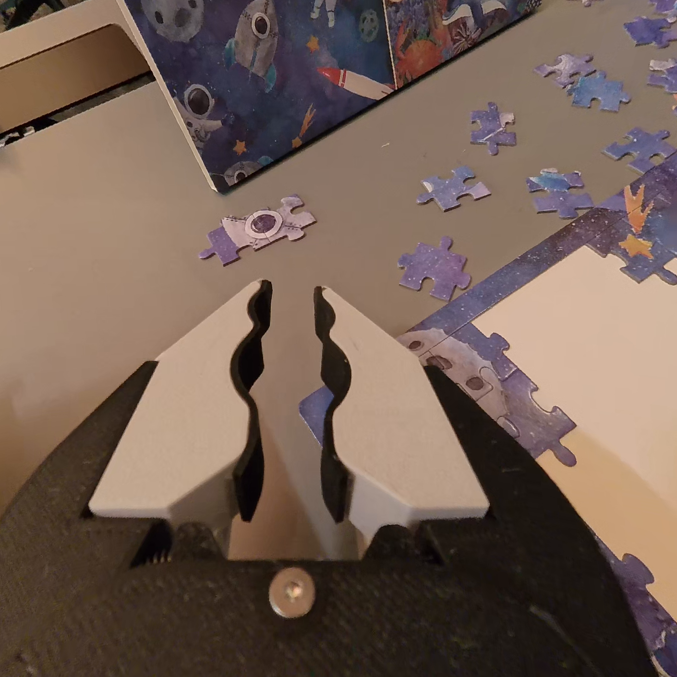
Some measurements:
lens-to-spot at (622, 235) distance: 22.4 centimeters
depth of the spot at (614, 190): 24.0 centimeters
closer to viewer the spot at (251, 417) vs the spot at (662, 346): the spot at (251, 417)
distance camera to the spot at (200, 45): 19.3 centimeters
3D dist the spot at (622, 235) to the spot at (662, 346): 6.5 centimeters
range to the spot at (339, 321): 11.4 centimeters
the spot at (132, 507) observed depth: 6.1 centimeters
